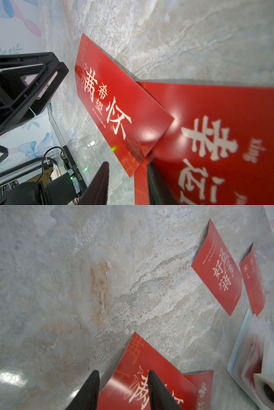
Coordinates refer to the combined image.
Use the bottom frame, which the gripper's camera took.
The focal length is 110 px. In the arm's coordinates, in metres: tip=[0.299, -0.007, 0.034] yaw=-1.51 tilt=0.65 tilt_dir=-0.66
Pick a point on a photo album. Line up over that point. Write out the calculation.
Photo album: pixel (239, 355)
Where the gripper would land: (114, 363)
Gap right in the picture: about 0.264 m
Gap up in the picture: about -0.036 m (measured in the arm's xy plane; from this camera angle, the point appears above the landing spot)
Picture right, in the arm's axes = (cos(yaw), sin(yaw)) = (cos(-1.51), sin(-1.51)) = (0.061, -0.998)
Picture up, in the arm's axes = (-sin(yaw), cos(yaw)) = (0.998, 0.061)
Move = gap right * picture right + gap up * picture up = 0.264 * (0.061, -0.998) + (-0.036) * (0.998, 0.061) = (-0.020, -0.266) m
Goal = tip + move = (0.299, -0.007) + (-0.020, -0.266) = (0.279, -0.273) m
Length of the move = sqrt((-0.020)^2 + (-0.266)^2) = 0.267 m
Lined up before moving (within 0.02 m)? 0.267 >= 0.02, so no
